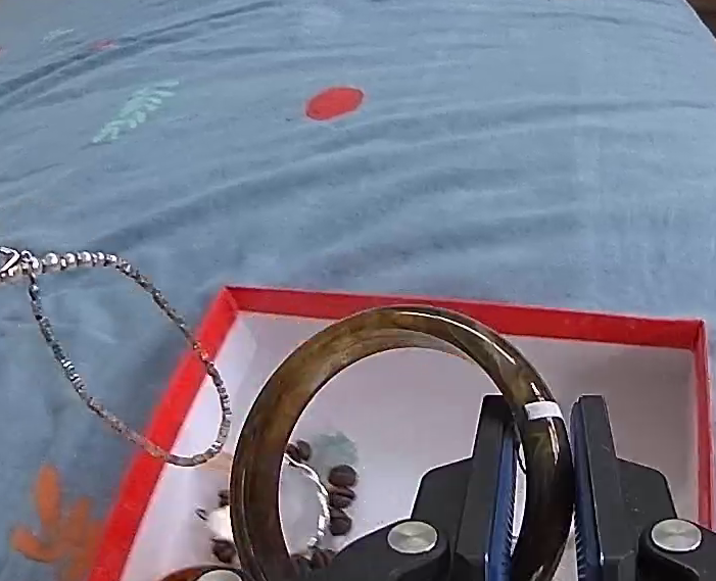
Input: Distance of the red box at (690, 433) relative to the point at (595, 430)?
Options: 123 mm | 191 mm
Output: 123 mm
Input: How far does the point at (354, 69) lie from the point of view of this shot?
Options: 250 mm | 1013 mm | 503 mm
Output: 503 mm
Input: Is the red box at (690, 433) less than 400 mm out from the lens?
Options: Yes | No
Output: Yes
Input: How far does the camera sit from the point at (185, 157)?
Options: 84 mm | 257 mm | 450 mm | 147 mm
Output: 450 mm
Input: Is the point at (688, 265) farther from the camera than the point at (539, 86), or is it the other way around?
Options: the point at (539, 86) | the point at (688, 265)
Output: the point at (539, 86)
